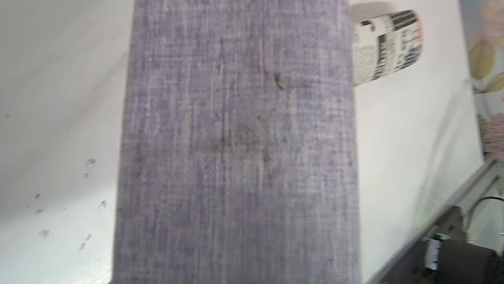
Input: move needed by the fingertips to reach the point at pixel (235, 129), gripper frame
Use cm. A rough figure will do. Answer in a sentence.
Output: It needs 0 centimetres to the right, 5 centimetres up and 0 centimetres back.
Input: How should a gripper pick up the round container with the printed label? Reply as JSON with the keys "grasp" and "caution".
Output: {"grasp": "close the fingers across its curved sides", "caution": "it is partly hidden behind the fabric-covered object, so get a clear view of it first and avoid bumping that object"}
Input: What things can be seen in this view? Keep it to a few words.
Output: A fabric-covered object, a labelled cylindrical container, a white surface, a floral pattern and some dark equipment.
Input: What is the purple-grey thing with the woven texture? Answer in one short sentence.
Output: It is a flat-looking, straight-sided object covered in woven fabric with a few dark stains, though exactly what it is isn't clear.
